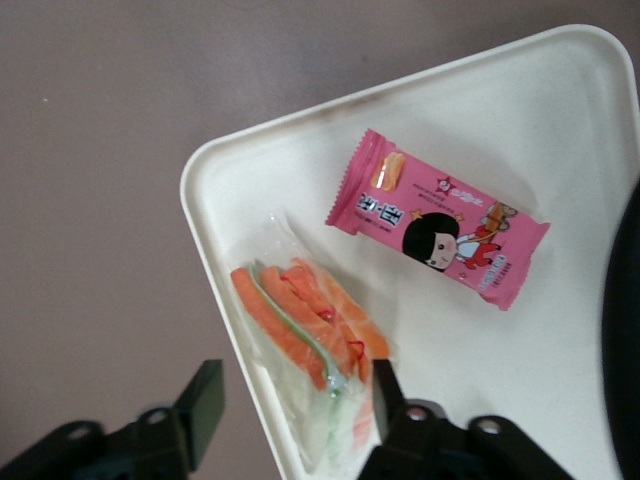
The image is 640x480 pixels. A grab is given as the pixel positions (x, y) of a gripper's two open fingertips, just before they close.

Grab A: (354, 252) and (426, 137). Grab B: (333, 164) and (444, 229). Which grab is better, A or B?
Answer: A

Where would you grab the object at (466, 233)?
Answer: [[406, 268], [464, 163]]

